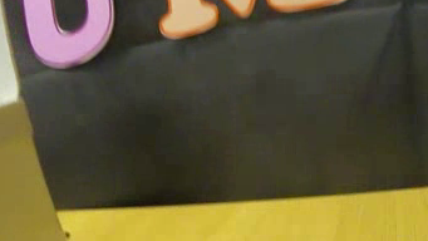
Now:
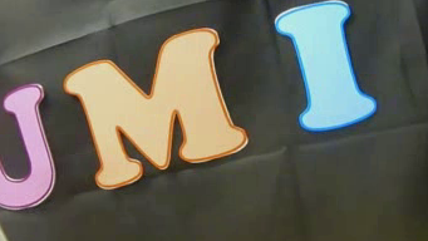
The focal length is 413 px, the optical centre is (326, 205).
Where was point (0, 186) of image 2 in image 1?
[50, 40]
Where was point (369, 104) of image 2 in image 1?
out of view
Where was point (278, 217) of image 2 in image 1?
[381, 90]
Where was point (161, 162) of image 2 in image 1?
[243, 7]
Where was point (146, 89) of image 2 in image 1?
out of view
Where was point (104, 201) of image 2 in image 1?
[167, 55]
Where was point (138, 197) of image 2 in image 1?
[209, 52]
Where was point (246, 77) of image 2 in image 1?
out of view
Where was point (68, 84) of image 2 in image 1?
out of view
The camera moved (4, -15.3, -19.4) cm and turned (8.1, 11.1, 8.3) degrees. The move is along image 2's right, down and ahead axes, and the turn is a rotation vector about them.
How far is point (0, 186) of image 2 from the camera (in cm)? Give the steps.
Same point in image 1: (50, 40)
Lens distortion: too large to triangulate
Estimated depth: about 78.3 cm
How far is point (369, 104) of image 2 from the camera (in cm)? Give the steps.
Same point in image 1: out of view, so can't triangulate
Estimated depth: about 84.3 cm
